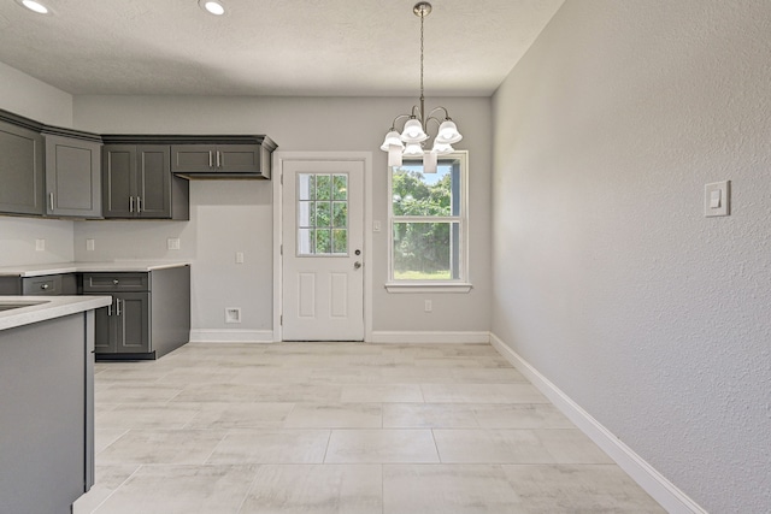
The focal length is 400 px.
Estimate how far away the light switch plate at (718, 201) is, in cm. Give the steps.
Opposite edges: (717, 181), (717, 217)
Real span ≈ 12.8 cm
Apparent span = 217 - 181 = 36 px
Distance from the camera = focal length · real span / apparent span = 400 · 12.8 / 36 = 142.2 cm
